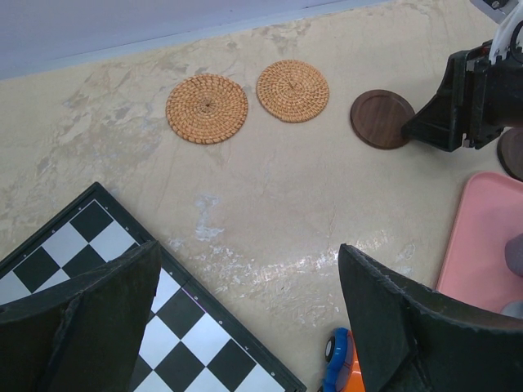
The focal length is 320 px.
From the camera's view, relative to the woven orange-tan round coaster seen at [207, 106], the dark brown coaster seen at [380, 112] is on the right.
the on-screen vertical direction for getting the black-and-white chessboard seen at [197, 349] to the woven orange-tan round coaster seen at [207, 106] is up
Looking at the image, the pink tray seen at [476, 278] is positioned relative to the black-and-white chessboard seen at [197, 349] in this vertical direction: up.
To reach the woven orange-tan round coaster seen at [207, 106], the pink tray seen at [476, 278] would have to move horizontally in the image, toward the left.
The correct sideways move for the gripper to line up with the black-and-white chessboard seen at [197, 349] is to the left.
